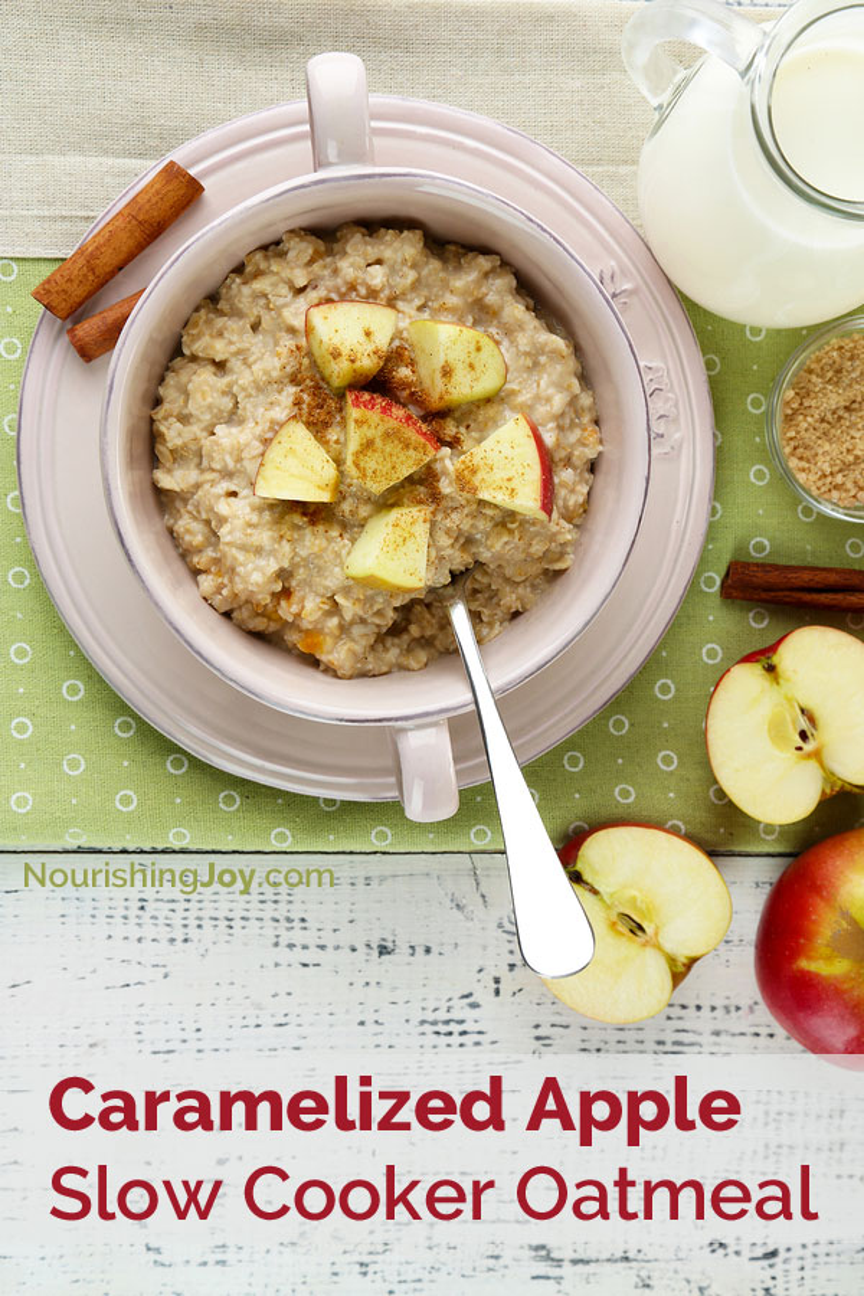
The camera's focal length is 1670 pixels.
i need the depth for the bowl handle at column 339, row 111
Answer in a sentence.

In this image, the depth of the bowl handle at column 339, row 111 is roughly 49.6 centimeters.

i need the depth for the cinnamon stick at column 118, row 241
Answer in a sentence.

In this image, the depth of the cinnamon stick at column 118, row 241 is roughly 56.7 centimeters.

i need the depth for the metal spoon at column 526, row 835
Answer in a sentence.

In this image, the depth of the metal spoon at column 526, row 835 is roughly 53.0 centimeters.

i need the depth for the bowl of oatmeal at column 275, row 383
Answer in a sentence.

In this image, the depth of the bowl of oatmeal at column 275, row 383 is roughly 52.4 centimeters.

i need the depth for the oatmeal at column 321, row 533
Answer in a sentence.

In this image, the depth of the oatmeal at column 321, row 533 is roughly 52.4 centimeters.

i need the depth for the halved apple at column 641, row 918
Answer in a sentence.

In this image, the depth of the halved apple at column 641, row 918 is roughly 62.1 centimeters.

